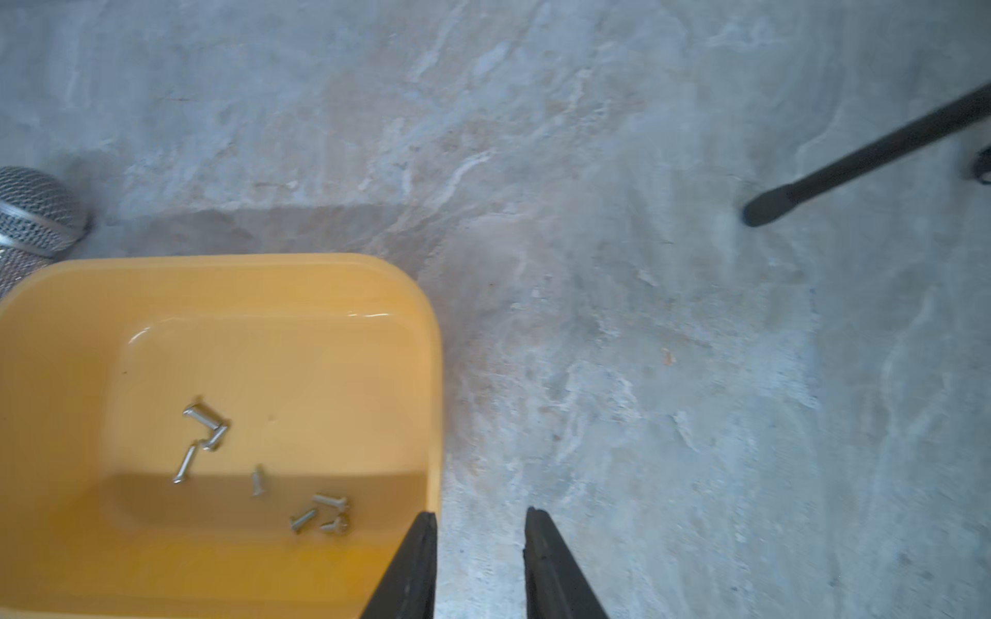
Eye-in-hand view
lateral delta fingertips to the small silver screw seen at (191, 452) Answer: 19.4 cm left, more or less.
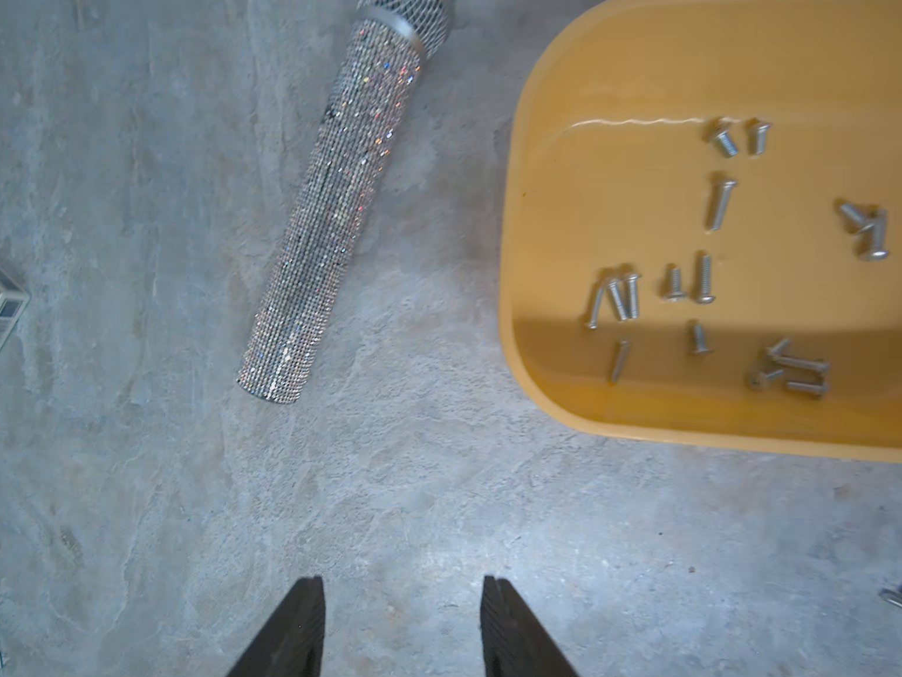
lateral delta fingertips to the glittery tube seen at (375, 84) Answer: 1.5 cm left, more or less.
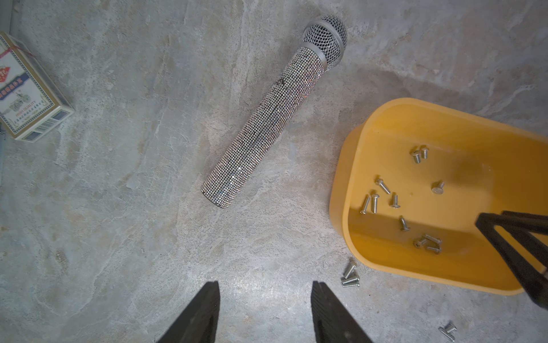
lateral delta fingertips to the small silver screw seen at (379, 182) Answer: 14.4 cm right, more or less.
